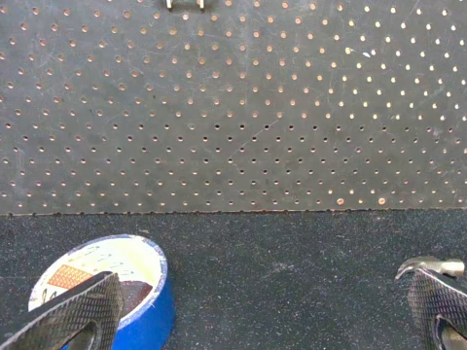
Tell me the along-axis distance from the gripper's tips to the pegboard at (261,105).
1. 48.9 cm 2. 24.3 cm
2
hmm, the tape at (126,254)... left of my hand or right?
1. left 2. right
1
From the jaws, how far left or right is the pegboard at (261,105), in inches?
0.4 in left.
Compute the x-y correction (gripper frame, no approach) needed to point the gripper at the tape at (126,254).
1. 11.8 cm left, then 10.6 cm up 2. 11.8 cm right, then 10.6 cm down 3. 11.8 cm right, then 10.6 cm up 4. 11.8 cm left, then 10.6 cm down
4
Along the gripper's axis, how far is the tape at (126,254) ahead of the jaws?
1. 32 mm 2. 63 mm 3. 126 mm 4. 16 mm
3
